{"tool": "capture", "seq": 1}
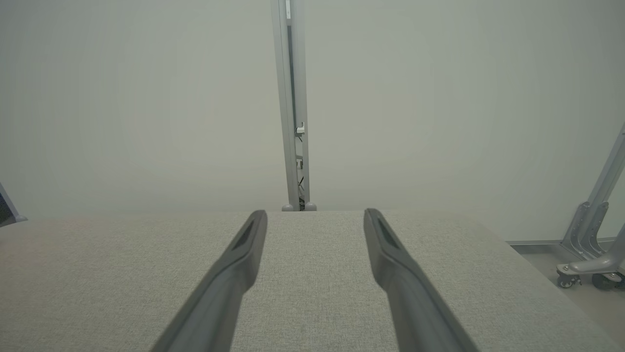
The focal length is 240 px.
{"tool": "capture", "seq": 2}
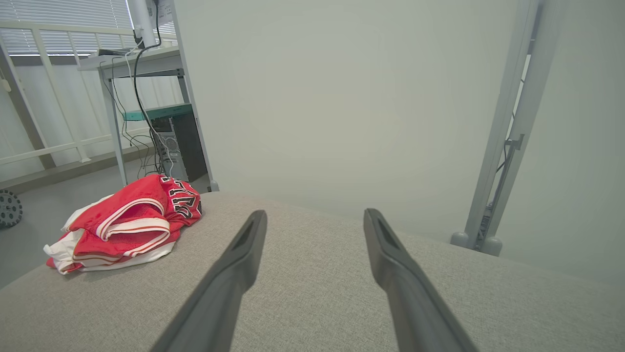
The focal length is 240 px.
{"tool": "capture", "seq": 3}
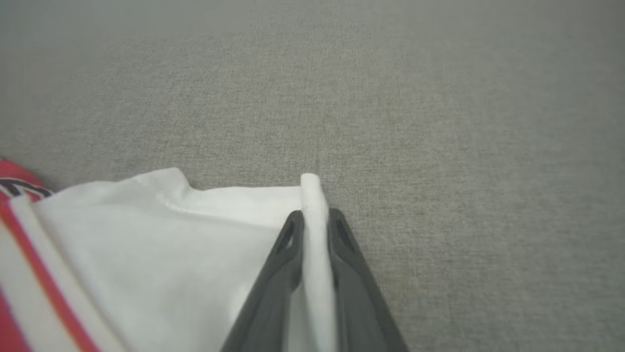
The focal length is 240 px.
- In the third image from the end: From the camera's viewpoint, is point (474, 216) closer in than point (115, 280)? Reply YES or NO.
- NO.
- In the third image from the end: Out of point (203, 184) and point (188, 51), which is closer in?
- Point (188, 51).
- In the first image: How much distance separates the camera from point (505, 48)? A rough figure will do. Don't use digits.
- Five hundred ninety-five millimetres.
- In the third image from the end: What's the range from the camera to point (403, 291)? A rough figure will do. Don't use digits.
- Seventy millimetres.
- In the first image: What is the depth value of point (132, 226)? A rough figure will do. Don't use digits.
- Four hundred fifty-seven millimetres.
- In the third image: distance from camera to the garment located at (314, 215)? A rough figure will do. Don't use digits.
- Ninety-five millimetres.
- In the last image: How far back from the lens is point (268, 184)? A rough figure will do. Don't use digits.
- One hundred eleven millimetres.
